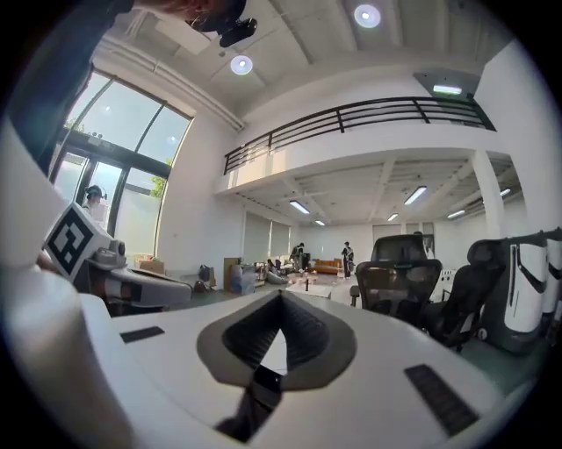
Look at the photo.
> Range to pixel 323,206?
4.64m
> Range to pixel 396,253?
0.60m
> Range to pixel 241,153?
3.16m
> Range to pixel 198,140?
2.74m
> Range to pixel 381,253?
0.66m
